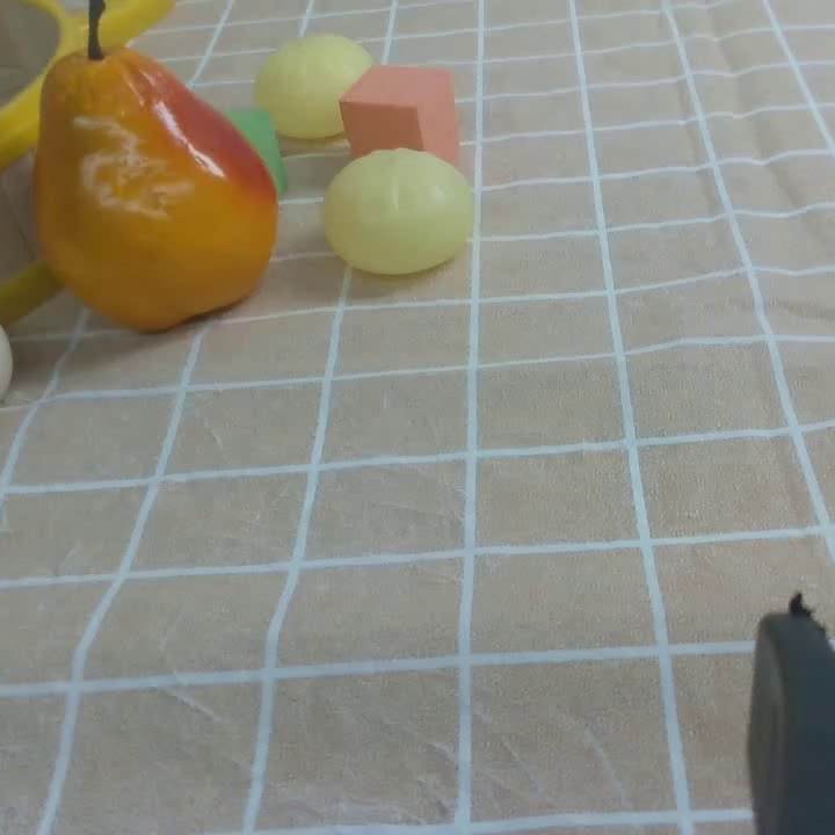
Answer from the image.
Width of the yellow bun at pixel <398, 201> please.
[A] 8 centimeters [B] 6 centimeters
[B] 6 centimeters
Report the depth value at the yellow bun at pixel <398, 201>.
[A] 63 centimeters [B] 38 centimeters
[B] 38 centimeters
